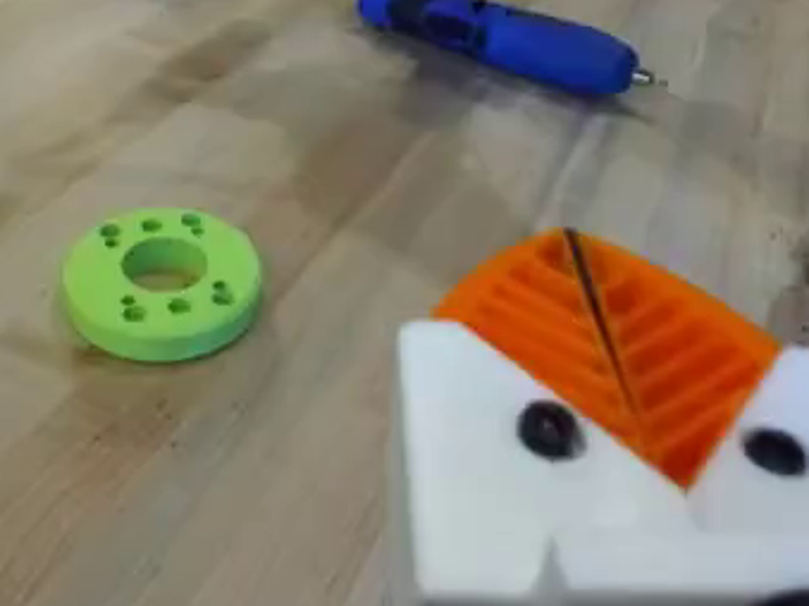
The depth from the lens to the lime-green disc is 41.4 centimeters.
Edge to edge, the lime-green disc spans 8.6 centimeters.
